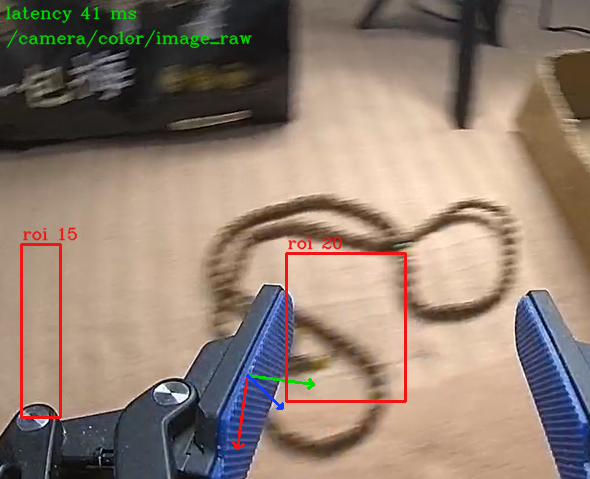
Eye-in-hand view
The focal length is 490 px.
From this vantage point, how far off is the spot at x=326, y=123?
32 centimeters

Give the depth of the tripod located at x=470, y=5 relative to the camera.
28 centimeters

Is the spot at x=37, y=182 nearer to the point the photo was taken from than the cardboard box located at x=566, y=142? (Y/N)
N

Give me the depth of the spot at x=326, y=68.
35 centimeters

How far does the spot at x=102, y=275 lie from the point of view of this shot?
26 centimeters

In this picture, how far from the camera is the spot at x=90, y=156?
31 centimeters

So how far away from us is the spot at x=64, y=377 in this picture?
23 centimeters

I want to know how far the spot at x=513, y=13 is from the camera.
41 centimeters

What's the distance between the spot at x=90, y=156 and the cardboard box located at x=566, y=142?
30 centimeters

